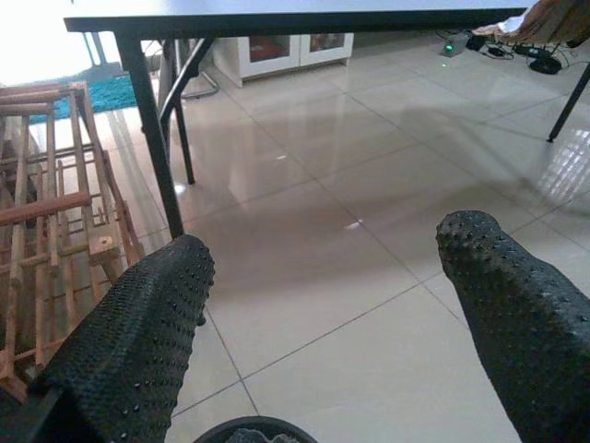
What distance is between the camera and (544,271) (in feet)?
0.236

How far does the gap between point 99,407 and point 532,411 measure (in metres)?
0.074

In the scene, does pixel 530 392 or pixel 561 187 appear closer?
pixel 530 392

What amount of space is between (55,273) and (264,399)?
500 millimetres

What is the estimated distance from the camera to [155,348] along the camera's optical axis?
0.065 metres

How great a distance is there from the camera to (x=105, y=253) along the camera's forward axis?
0.492 m

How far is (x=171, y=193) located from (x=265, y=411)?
480 mm

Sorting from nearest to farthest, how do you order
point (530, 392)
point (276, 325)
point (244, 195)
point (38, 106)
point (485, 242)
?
point (530, 392), point (485, 242), point (38, 106), point (276, 325), point (244, 195)

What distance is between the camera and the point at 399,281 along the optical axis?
1.011m

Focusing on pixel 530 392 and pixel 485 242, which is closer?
pixel 530 392

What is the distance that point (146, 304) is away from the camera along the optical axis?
66mm

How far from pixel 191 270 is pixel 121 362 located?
29 mm

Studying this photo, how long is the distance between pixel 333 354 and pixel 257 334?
0.602ft

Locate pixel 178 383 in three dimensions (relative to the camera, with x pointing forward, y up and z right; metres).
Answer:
(0.080, -0.035, -0.026)

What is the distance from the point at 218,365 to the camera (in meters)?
0.833

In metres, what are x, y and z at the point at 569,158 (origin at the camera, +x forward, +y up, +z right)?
(1.457, 0.252, 1.063)

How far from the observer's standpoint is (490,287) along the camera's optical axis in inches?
2.99

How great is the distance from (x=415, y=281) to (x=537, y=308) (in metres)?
0.997

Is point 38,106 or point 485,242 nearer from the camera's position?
point 485,242

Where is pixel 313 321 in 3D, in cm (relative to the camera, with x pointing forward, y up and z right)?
(91.7, -24.3, 3.8)

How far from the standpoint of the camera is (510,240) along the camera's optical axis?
0.277ft

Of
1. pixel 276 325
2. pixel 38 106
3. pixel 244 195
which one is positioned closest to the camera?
pixel 38 106

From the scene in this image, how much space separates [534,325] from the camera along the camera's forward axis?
6.4cm
